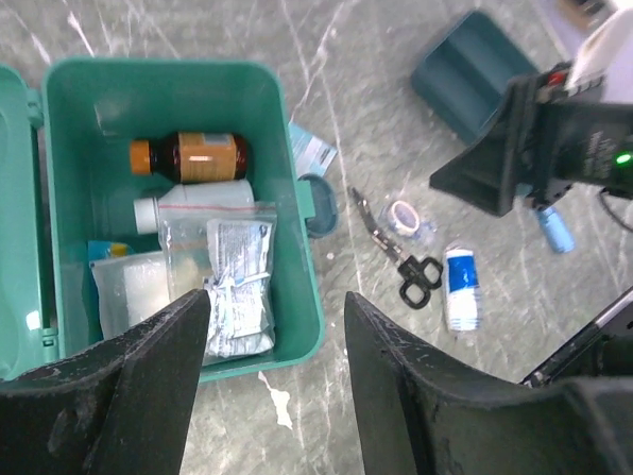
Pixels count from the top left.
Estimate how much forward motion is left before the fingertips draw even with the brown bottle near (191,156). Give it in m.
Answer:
0.207 m
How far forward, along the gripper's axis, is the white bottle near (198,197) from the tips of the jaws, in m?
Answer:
0.177 m
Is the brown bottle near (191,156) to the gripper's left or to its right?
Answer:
left
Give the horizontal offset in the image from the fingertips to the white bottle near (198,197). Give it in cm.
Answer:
left by 8.2 cm
